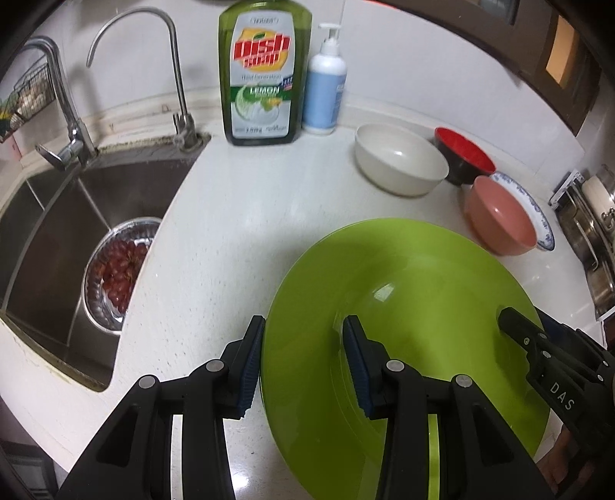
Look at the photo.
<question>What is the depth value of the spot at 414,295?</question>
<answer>5.8 inches</answer>
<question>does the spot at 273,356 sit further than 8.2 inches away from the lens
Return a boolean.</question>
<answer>False</answer>
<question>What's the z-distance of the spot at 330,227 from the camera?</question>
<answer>9.1 inches</answer>
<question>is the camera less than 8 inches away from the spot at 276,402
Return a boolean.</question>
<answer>True</answer>
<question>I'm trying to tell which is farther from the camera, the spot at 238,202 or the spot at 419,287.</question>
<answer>The spot at 238,202</answer>
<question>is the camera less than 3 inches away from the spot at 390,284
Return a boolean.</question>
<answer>False</answer>
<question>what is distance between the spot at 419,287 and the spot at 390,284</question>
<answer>0.9 inches</answer>
